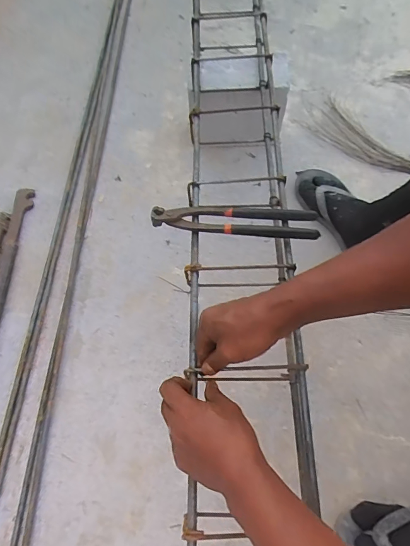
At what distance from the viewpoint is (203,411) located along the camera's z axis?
0.37m

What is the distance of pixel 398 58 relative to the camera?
1054mm

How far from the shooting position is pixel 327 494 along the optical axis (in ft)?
1.94

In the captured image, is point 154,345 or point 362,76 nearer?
point 154,345

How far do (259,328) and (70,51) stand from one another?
3.592 ft

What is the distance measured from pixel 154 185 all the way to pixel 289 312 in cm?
58.7

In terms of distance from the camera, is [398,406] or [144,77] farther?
[144,77]

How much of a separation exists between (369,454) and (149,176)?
0.70m

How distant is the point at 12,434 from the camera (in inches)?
24.43

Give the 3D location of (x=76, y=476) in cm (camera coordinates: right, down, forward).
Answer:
(-20.2, 31.8, 59.5)

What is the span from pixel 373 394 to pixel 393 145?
589mm

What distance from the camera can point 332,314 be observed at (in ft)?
1.21

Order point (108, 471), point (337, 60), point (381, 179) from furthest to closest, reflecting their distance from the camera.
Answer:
point (337, 60) > point (381, 179) > point (108, 471)

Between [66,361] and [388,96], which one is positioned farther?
[388,96]

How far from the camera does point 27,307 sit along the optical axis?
2.379 ft

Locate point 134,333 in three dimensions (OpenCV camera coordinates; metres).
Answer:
(-0.130, 0.110, 0.698)

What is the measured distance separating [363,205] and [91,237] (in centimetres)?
54.2

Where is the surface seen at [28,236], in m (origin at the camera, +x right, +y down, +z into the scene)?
(-0.365, -0.076, 0.789)

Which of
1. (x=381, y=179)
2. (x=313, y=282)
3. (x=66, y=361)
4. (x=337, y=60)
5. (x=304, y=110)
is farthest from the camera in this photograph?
(x=337, y=60)

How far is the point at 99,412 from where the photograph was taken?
633mm

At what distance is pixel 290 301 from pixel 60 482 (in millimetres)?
486

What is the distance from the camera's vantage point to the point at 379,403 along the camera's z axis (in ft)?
2.11

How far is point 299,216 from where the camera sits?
514 millimetres
